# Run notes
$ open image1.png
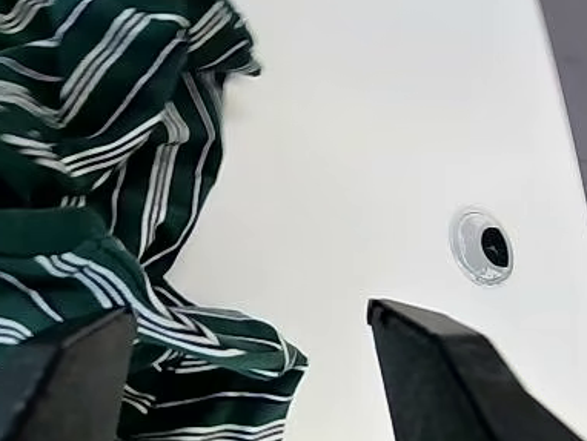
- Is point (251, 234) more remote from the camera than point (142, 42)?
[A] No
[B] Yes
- [B] Yes
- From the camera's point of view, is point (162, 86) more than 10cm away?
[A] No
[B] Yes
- [B] Yes
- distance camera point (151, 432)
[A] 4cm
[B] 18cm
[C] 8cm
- [B] 18cm
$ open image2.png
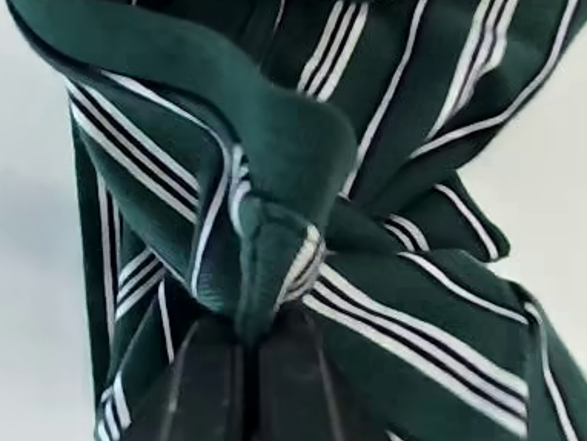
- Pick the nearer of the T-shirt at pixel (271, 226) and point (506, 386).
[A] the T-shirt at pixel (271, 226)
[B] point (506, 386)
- [A] the T-shirt at pixel (271, 226)
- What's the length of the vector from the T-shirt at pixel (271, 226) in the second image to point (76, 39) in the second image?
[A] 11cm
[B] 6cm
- [B] 6cm
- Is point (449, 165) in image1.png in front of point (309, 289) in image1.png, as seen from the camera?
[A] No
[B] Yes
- [A] No
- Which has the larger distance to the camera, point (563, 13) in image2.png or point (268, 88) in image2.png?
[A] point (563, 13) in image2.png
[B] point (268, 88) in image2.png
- [A] point (563, 13) in image2.png
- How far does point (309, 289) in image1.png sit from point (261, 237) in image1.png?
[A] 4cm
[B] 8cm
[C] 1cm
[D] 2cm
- [A] 4cm
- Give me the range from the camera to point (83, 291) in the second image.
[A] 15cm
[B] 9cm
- [A] 15cm
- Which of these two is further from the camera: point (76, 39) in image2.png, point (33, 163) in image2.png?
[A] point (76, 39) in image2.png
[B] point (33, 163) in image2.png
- [B] point (33, 163) in image2.png
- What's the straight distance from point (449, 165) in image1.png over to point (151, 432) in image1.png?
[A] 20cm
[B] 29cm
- [B] 29cm
